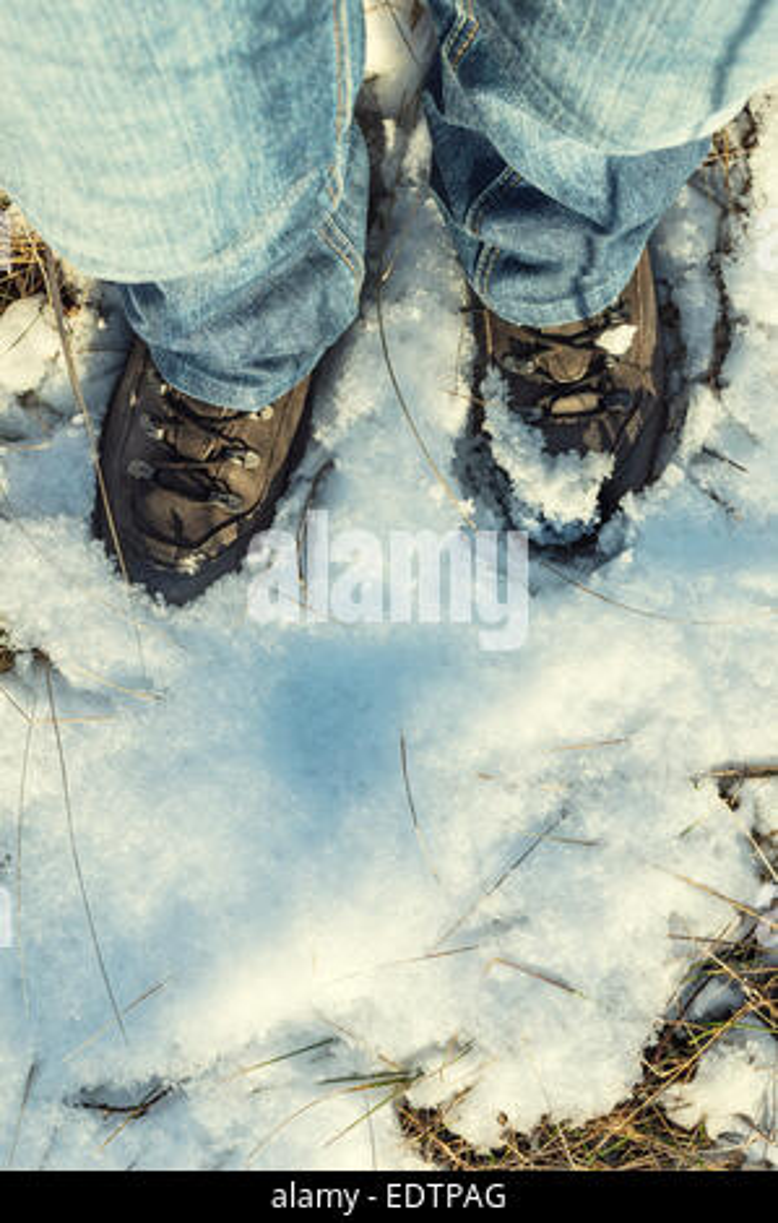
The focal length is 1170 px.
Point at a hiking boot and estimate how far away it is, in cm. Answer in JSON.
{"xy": [584, 386], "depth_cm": 66.0}
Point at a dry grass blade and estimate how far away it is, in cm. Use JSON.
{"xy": [79, 862], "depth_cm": 69.3}
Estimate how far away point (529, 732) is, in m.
0.684
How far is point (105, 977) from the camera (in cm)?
69.6
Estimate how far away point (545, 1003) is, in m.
0.691
